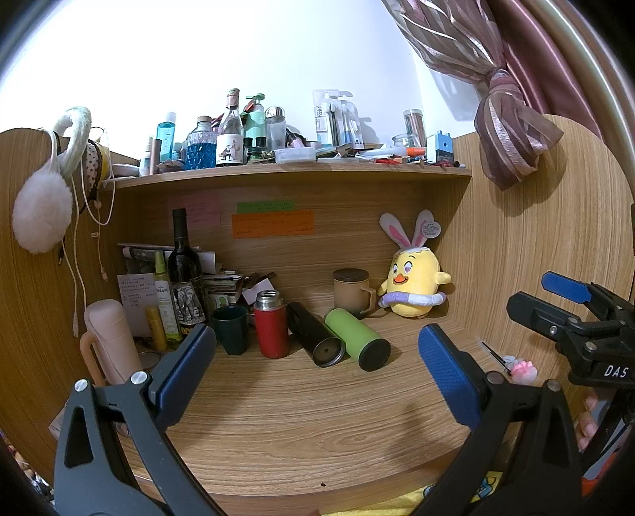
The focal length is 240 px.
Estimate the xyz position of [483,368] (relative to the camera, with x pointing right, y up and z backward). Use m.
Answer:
(0.307, -0.206, -0.336)

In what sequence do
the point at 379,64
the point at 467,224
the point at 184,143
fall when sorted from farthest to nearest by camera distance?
the point at 379,64 > the point at 467,224 > the point at 184,143

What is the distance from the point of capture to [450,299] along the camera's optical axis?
55.6 cm

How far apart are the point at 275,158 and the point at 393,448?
46.8cm

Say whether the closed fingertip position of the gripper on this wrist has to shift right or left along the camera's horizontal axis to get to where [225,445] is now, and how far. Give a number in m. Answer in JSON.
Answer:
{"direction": "left", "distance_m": 0.118}

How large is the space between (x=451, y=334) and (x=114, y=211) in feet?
2.632

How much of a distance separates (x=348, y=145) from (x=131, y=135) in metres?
0.629

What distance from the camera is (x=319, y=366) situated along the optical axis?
16.49 inches

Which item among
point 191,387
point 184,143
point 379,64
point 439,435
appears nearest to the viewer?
point 191,387

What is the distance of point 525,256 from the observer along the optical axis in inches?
12.55

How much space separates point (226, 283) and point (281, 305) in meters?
0.143

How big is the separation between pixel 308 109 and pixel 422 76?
413 millimetres

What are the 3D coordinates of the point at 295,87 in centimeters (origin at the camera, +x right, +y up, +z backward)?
(-6.0, 47.3, -55.8)

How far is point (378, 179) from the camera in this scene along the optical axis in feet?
1.853

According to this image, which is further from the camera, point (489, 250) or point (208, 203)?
point (208, 203)

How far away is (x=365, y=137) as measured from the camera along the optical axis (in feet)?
2.046

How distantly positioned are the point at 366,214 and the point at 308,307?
0.300m

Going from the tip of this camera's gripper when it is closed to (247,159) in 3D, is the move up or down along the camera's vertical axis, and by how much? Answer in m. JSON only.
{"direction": "up", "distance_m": 0.219}

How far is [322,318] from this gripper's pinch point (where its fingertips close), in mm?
507

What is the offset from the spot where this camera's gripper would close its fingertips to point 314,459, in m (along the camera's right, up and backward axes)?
(-0.003, -0.208, -0.086)

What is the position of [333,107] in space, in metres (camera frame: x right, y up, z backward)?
(0.041, 0.371, -0.525)

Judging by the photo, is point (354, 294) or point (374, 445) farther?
point (354, 294)

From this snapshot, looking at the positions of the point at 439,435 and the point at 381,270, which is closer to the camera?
the point at 439,435

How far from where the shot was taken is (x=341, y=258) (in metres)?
0.660

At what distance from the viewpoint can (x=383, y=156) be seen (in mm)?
426

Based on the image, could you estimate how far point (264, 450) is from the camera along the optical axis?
0.228 meters

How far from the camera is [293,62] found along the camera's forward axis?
53.9 centimetres
